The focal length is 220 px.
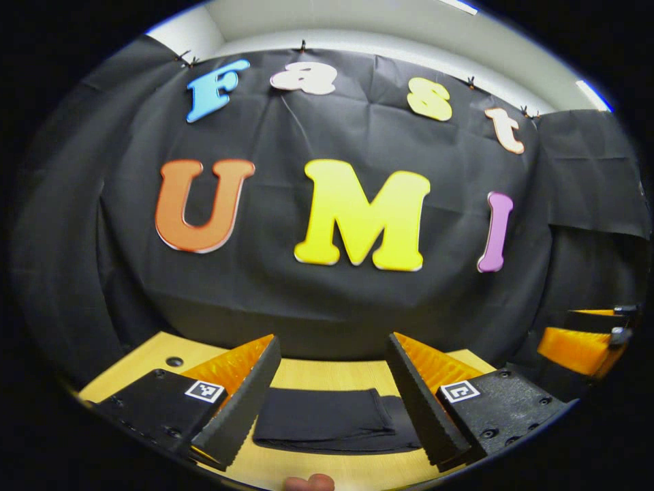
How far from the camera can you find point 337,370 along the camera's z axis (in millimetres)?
539

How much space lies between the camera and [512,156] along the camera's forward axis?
554mm

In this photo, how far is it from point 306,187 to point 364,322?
416 mm

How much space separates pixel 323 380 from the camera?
19.15 inches

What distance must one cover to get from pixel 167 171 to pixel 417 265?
2.578ft

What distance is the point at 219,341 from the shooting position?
50.6cm

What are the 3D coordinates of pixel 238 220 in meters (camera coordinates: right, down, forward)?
(-0.223, -0.071, 0.512)

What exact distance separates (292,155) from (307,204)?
0.160 meters

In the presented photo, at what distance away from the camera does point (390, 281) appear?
532 mm

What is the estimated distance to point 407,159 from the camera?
0.529 m

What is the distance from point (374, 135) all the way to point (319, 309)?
1.782ft

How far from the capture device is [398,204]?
0.526m

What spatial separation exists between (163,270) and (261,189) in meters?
0.380

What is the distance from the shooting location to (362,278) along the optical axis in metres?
0.523

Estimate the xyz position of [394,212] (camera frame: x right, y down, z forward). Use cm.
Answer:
(16.8, -9.5, 52.5)

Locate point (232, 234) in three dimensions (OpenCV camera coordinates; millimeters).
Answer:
(-237, -31, 510)

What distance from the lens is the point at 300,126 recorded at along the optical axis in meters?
0.517

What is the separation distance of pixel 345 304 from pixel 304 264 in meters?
0.152
